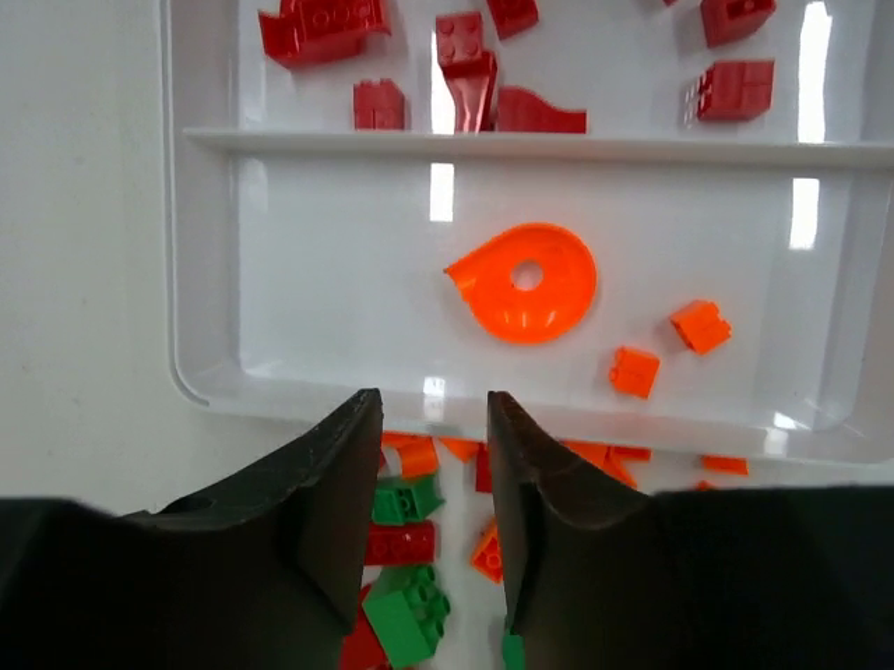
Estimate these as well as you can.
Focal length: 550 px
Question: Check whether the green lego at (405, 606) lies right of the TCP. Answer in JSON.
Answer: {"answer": false}

